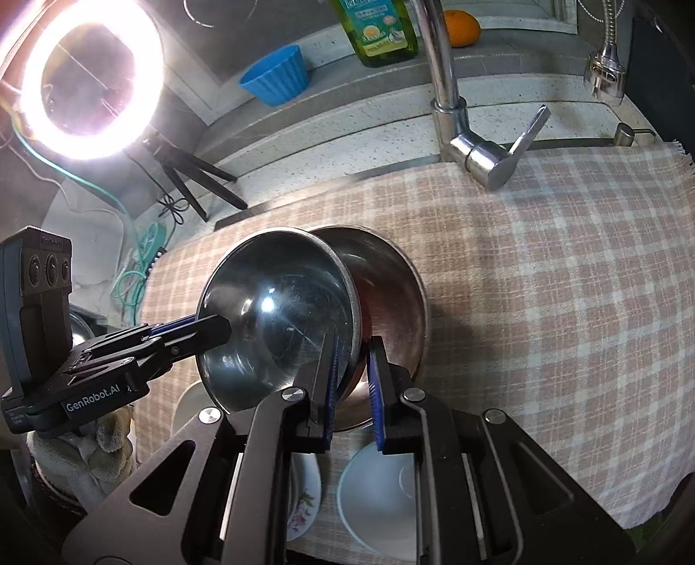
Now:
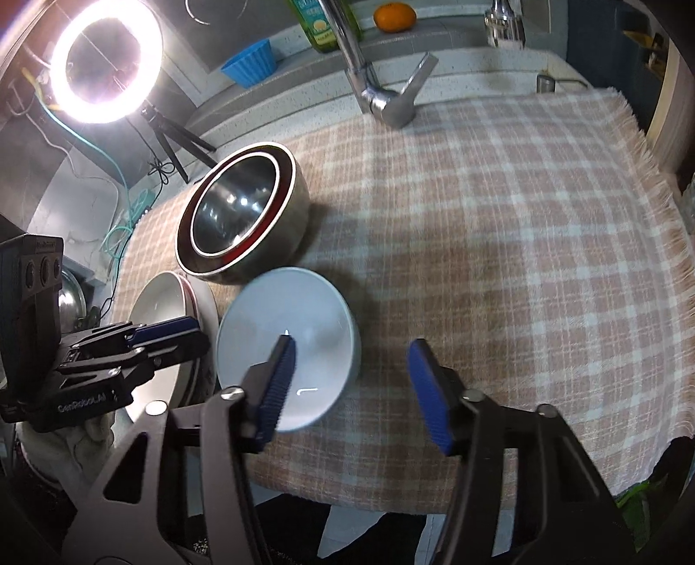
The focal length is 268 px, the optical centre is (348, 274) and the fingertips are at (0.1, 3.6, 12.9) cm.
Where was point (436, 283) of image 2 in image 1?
[549, 397]
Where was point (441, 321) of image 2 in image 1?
[550, 432]
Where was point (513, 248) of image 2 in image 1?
[611, 353]
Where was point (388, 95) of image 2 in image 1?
[492, 151]
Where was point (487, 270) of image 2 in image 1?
[590, 379]
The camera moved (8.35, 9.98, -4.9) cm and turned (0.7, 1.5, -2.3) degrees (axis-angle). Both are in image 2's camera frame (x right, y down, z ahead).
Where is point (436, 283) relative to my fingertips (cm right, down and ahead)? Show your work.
Match in image 1: (549, 397)
Lens distortion: too large to triangulate
Depth by eye ~ 20.3 cm
Right of the camera ~ 6.9 cm
Down from the camera ~ 0.7 cm
Offset = (right, down, depth) - fingertips = (6.9, 0.7, 20.3) - (0.1, 3.6, 12.9) = (6.8, -2.9, 7.4) cm
If I closed now, would that point be between the fingertips? no
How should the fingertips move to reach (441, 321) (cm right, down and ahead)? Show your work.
Match in image 1: (550, 432)
Lens distortion: too large to triangulate
Depth by eye ~ 19.1 cm
Right of the camera ~ 7.0 cm
Down from the camera ~ 3.5 cm
Offset = (right, down, depth) - fingertips = (7.0, 3.5, 19.1) - (0.1, 3.6, 12.9) = (6.9, -0.1, 6.2) cm
If I closed now, would that point be between the fingertips? no
